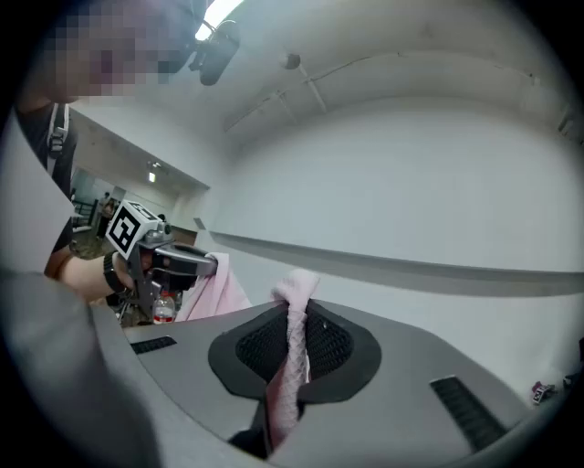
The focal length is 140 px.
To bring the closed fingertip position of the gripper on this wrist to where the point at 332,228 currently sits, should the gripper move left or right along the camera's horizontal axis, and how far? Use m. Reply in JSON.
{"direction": "right", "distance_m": 0.224}

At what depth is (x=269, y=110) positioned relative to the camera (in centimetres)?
145.8

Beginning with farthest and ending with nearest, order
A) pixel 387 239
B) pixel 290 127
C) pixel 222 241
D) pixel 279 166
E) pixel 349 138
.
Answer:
pixel 222 241 → pixel 290 127 → pixel 279 166 → pixel 349 138 → pixel 387 239

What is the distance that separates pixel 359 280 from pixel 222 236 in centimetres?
179.2

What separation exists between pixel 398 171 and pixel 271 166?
1.23m

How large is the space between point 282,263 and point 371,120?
1493 mm

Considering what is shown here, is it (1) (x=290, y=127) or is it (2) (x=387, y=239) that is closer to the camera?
(2) (x=387, y=239)

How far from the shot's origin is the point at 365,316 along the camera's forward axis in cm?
7.4

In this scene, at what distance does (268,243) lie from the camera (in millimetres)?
1306

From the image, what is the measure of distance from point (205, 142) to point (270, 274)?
7.291 feet

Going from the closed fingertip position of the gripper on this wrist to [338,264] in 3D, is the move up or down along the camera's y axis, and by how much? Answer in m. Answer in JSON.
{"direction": "down", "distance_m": 0.163}

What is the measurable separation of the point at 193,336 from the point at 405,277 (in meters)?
0.93

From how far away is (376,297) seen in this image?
0.71 metres

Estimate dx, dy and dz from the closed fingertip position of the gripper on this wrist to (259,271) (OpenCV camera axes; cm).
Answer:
(-35.0, 31.8, 114.6)

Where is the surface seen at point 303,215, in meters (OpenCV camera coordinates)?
(0.044, -0.126, 0.991)

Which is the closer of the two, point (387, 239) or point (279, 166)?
point (387, 239)

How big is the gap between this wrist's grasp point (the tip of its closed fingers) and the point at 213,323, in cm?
5.9

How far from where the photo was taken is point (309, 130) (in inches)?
52.07

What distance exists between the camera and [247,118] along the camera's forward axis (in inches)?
64.31

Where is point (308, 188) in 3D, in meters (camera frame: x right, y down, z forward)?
(0.090, -0.342, 1.046)

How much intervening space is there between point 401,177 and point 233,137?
260.7 cm

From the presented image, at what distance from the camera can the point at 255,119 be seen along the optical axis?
64.35 inches

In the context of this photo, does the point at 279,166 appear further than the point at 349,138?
Yes

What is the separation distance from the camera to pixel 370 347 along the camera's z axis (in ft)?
0.15

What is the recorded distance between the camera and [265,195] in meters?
1.32

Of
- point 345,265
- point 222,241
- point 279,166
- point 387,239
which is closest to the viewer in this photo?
point 387,239

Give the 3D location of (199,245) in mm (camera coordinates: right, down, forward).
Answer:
(-1547, 202, 1908)
